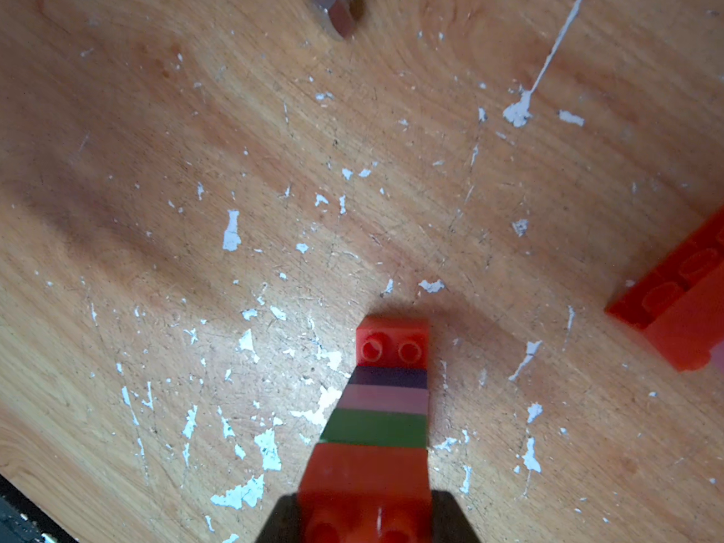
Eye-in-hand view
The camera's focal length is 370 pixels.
<question>How do I reposition the tool tip sideways and up or down so it's aimed at the green brick at [364, 428]?</question>
<answer>left: 0.1 cm, up: 0.6 cm</answer>
<question>How do I reposition the tool tip sideways and up or down so it's aimed at the grey bolt at [334, 3]?</question>
<answer>left: 1.4 cm, up: 12.0 cm</answer>
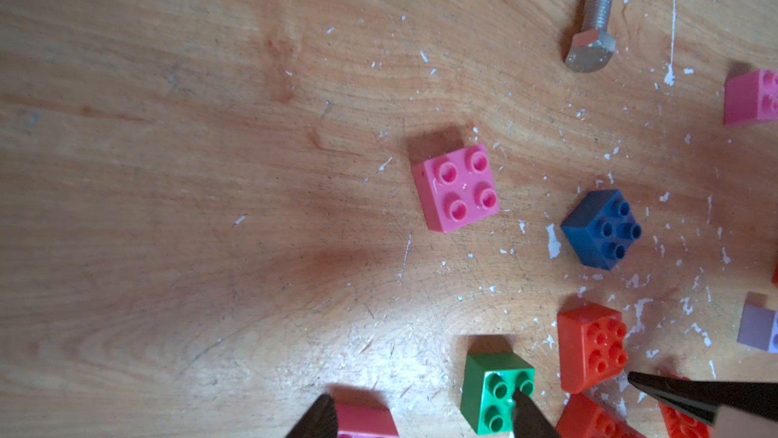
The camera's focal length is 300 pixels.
<question>How do I reposition the tool tip sideways and up or down so it's aimed at the bolt at [592, 47]?</question>
<answer>right: 9.1 cm, up: 10.3 cm</answer>
<question>How do I reposition the tool tip sideways and up or down so it's aimed at the pink brick at [454, 179]?</question>
<answer>right: 1.6 cm, up: 5.2 cm</answer>
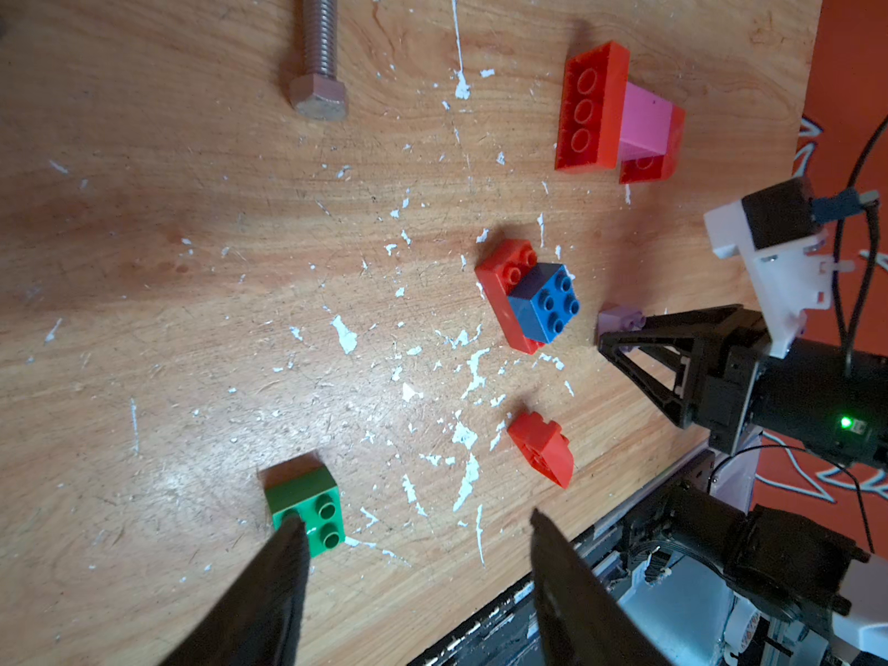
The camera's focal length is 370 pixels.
<question>How do I reposition the tool tip sideways and up or down so it's aimed at the grey bolt at [316, 91]?</question>
<answer>left: 3.7 cm, up: 9.8 cm</answer>
